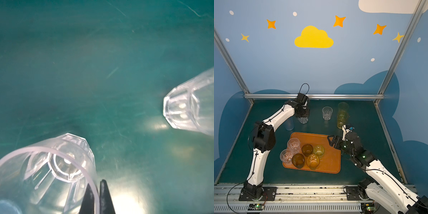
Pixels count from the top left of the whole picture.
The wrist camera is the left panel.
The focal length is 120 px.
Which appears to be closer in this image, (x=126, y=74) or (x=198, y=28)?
(x=126, y=74)

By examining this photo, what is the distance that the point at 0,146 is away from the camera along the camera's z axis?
145 mm

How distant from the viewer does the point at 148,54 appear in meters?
0.213

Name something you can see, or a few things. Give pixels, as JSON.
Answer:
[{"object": "short clear faceted tumbler", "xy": [44, 172]}]

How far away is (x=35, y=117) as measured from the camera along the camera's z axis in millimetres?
160

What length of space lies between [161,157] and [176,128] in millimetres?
51

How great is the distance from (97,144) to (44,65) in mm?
135

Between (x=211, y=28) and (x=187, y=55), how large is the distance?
0.228 feet

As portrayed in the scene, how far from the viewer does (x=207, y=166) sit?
21.5 centimetres

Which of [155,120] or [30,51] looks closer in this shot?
[30,51]

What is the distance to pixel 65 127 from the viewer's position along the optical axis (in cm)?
16.8

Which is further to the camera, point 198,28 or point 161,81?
point 198,28

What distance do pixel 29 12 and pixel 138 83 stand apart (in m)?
0.192

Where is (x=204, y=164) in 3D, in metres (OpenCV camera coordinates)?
(0.164, 0.092, 0.214)

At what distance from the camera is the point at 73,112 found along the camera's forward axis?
0.173m

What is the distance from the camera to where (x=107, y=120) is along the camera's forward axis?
0.184 metres

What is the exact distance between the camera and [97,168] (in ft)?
0.563

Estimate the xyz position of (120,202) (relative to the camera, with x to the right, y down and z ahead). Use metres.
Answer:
(0.020, 0.135, 0.173)
